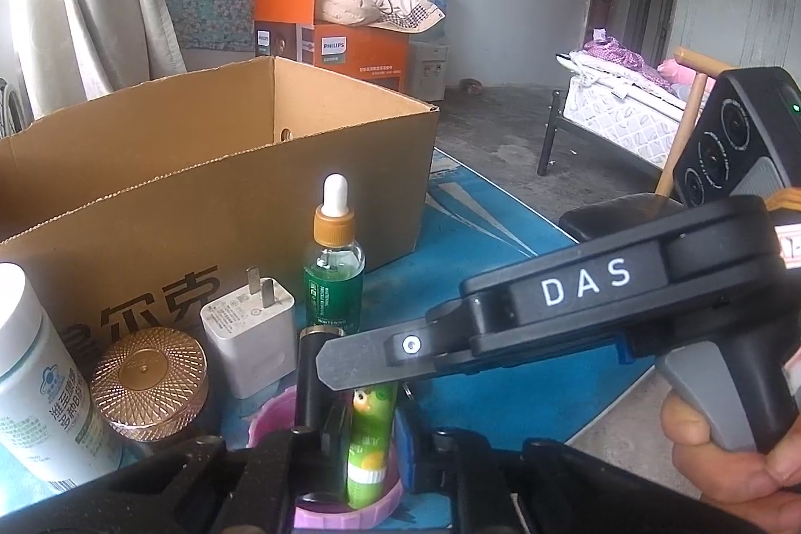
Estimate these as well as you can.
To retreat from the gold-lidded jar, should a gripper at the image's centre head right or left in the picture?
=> right
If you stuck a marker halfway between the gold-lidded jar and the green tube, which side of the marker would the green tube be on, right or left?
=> right
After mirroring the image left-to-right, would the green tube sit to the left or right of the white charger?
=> left
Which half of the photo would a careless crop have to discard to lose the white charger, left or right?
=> left
